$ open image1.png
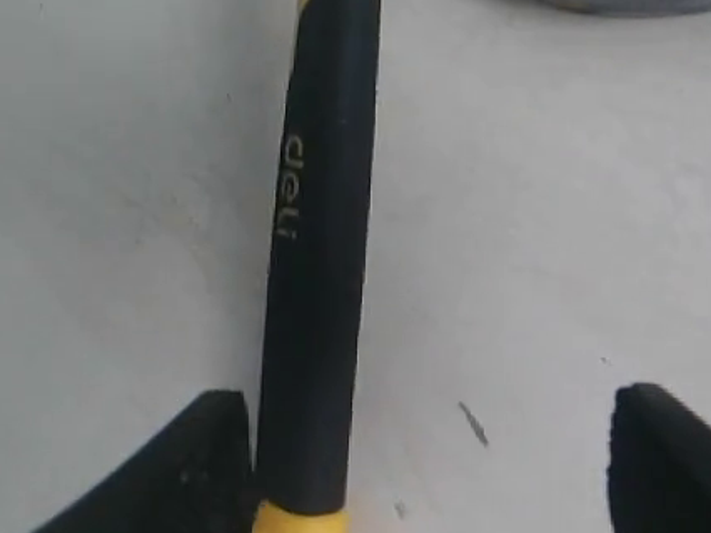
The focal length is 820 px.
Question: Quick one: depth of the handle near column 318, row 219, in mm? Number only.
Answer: 213

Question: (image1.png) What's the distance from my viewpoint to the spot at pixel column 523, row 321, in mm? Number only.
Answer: 236

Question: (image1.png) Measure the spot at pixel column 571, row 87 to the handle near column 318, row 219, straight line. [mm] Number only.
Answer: 94

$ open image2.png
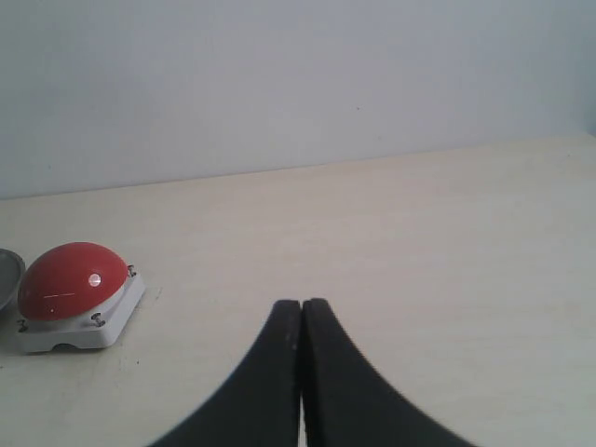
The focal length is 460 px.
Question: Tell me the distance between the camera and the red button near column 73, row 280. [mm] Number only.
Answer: 386

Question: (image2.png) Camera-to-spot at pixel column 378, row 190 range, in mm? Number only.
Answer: 588

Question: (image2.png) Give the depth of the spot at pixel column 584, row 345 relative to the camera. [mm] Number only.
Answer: 338

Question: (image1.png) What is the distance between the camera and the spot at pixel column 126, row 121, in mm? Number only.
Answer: 363

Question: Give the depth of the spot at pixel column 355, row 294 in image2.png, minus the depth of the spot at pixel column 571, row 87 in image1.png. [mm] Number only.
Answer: 171

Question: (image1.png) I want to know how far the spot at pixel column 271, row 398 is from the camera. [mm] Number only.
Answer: 224

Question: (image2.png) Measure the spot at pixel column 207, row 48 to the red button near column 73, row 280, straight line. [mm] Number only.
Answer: 332

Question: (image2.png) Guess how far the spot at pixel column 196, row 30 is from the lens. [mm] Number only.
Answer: 567

